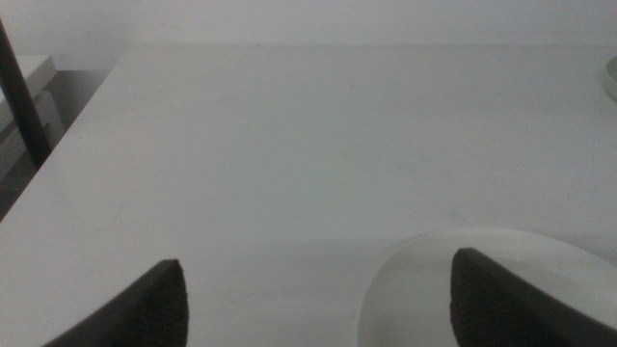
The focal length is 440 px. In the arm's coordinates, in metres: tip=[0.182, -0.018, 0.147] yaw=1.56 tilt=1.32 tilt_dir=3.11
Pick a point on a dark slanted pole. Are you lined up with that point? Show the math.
Dark slanted pole: at (21, 96)
Where the gripper would land if lowered vertically: below the picture
Offset right in the picture ≈ -0.244 m
Offset up in the picture ≈ 0.269 m
Picture right, in the arm's axes = (cos(yaw), sin(yaw)) = (cos(1.56), sin(1.56)) = (0.011, 1.000)
Picture up, in the arm's axes = (-sin(yaw), cos(yaw)) = (-1.000, 0.011)
Move = offset right × picture right + offset up × picture up = -0.244 × (0.011, 1.000) + 0.269 × (-1.000, 0.011) = (-0.272, -0.241) m
Goal = tip + move = (0.182, -0.018) + (-0.272, -0.241) = (-0.090, -0.259) m
Length of the move = √((-0.272)² + (-0.241)²) = 0.363 m
Lined up (within 0.02 m)? 0.363 ≥ 0.02, so no
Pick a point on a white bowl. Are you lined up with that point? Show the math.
White bowl: at (424, 265)
Where the gripper would land if lowered vertically: below the picture
Offset right in the picture ≈ 0.080 m
Offset up in the picture ≈ 0.123 m
Picture right, in the arm's axes = (cos(yaw), sin(yaw)) = (cos(1.56), sin(1.56)) = (0.011, 1.000)
Picture up, in the arm's axes = (-sin(yaw), cos(yaw)) = (-1.000, 0.011)
Move = offset right × picture right + offset up × picture up = 0.080 × (0.011, 1.000) + 0.123 × (-1.000, 0.011) = (-0.122, 0.081) m
Goal = tip + move = (0.182, -0.018) + (-0.122, 0.081) = (0.060, 0.063) m
Length of the move = √((-0.122)² + 0.081²) = 0.146 m
Lined up (within 0.02 m)? 0.146 ≥ 0.02, so no
